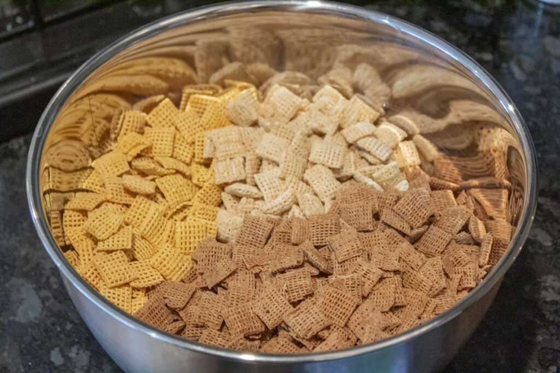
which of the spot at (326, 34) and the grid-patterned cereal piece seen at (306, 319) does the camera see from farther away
The spot at (326, 34)
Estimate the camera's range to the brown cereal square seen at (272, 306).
15.5 inches
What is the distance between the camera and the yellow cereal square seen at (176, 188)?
18.4 inches
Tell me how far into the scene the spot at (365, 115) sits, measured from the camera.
19.9 inches
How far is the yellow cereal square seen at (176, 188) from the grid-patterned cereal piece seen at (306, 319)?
4.7 inches
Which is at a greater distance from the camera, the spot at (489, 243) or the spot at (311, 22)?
The spot at (311, 22)
